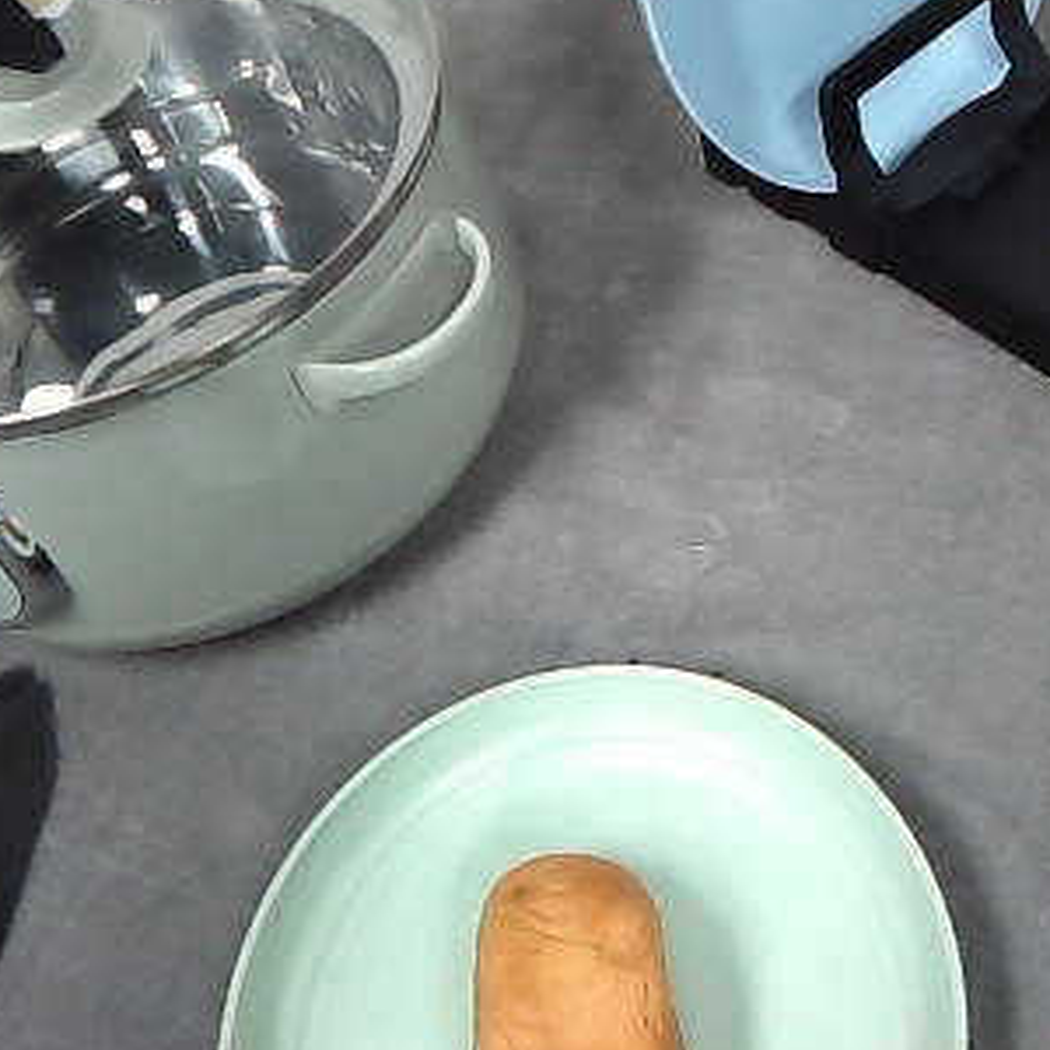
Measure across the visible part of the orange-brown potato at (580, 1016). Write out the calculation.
True span ≈ 5.1 cm
Opposite edges: (474, 1016), (677, 1016)
Span in pixels = 677 − 474 = 203 px
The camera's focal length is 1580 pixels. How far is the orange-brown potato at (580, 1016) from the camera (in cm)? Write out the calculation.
Distance = focal length × true span / span in pixels = 1580 × 5.1 / 203 = 39.7 cm
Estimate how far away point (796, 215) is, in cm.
63.0
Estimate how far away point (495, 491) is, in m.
0.570
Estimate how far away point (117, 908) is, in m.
0.488
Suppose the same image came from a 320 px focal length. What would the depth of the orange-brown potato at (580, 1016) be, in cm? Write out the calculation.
Distance = focal length × true span / span in pixels = 320 × 5.1 / 203 = 8.0 cm
